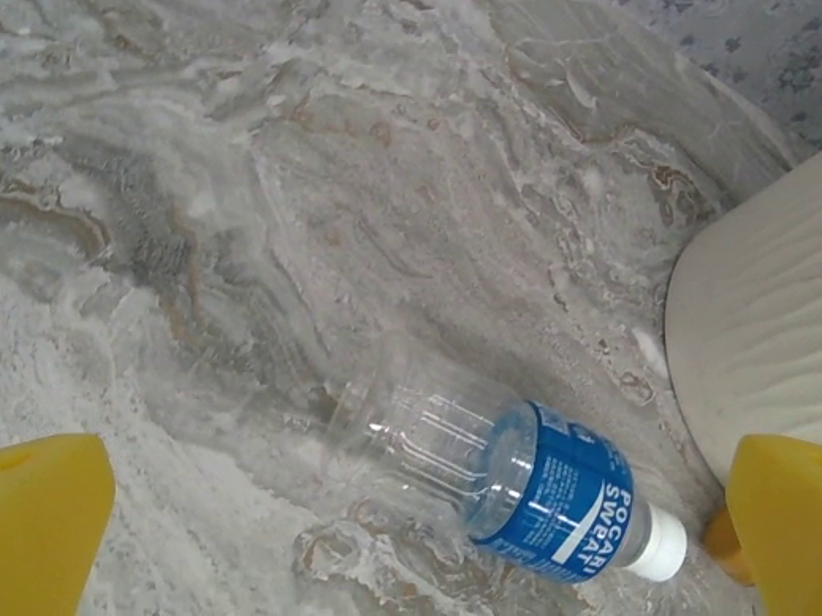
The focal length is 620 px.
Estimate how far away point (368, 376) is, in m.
0.295
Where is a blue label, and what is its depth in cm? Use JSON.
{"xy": [566, 528], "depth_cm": 23.6}
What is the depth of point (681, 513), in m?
0.323
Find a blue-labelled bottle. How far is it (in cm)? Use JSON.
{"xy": [540, 490], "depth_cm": 23.6}
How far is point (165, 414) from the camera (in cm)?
25.9
